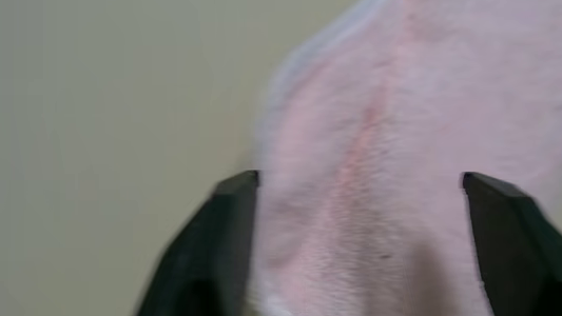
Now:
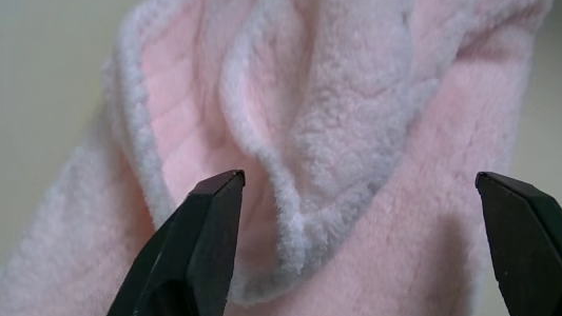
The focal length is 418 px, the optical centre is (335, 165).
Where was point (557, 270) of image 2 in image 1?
on the gripper
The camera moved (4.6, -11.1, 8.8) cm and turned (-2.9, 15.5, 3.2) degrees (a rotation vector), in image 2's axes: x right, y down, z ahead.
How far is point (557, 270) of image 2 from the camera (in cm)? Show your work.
Match in image 1: it moves with the camera, so can't triangulate
Estimated depth: about 8.2 cm
